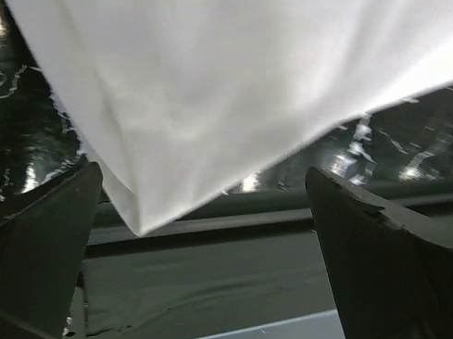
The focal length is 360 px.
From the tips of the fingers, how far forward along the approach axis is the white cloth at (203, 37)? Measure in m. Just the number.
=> 0.041
